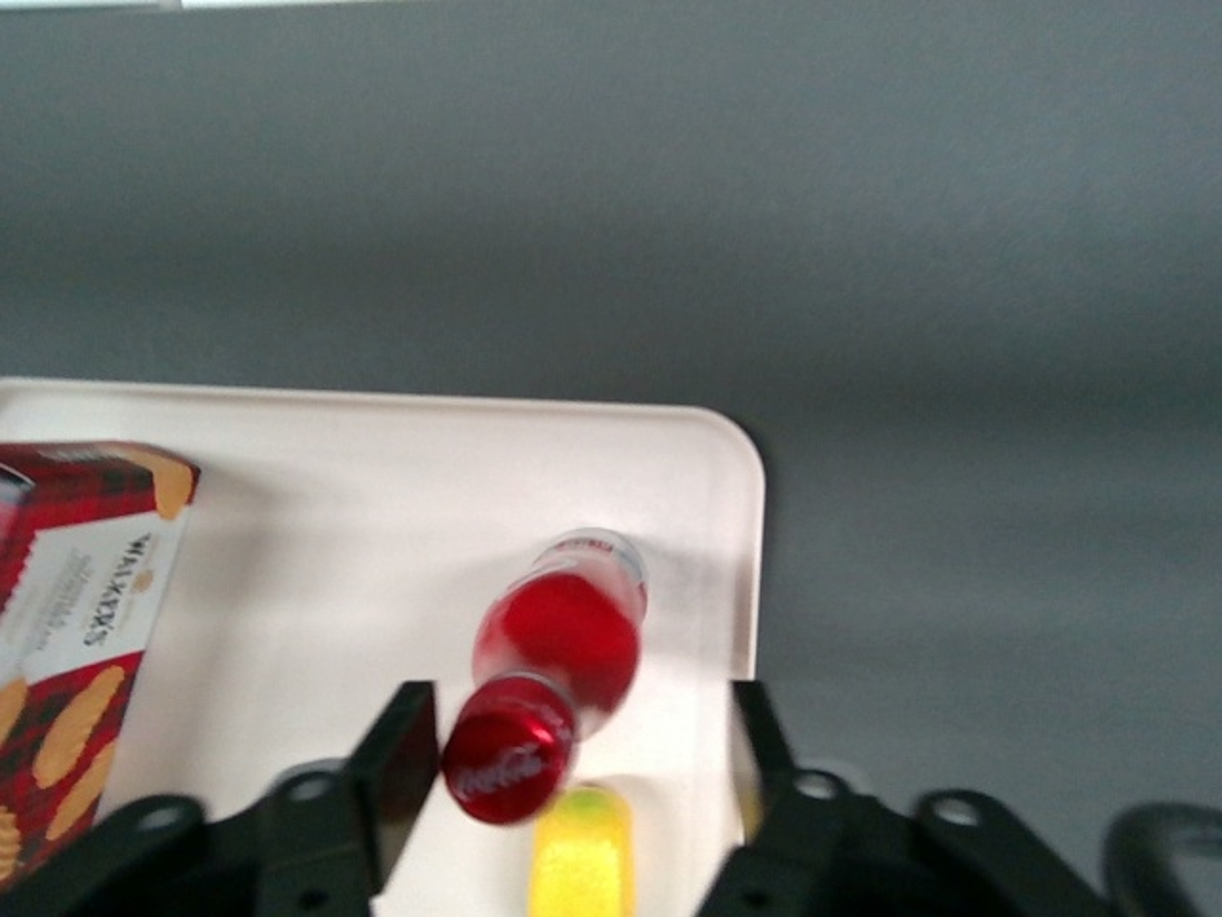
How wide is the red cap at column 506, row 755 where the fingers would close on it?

2.4 cm

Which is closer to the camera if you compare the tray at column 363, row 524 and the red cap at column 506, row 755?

The red cap

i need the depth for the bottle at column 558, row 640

19.5 cm

